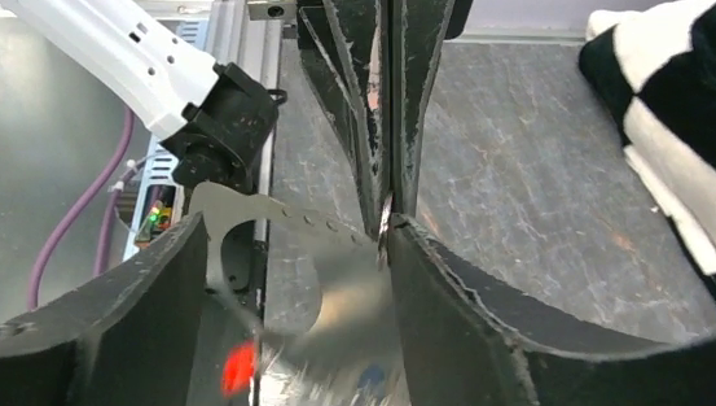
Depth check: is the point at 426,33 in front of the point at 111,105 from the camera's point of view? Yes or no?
Yes
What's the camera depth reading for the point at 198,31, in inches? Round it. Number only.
26
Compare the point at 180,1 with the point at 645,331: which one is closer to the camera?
point at 645,331
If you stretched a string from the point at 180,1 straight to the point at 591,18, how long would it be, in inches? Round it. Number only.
20
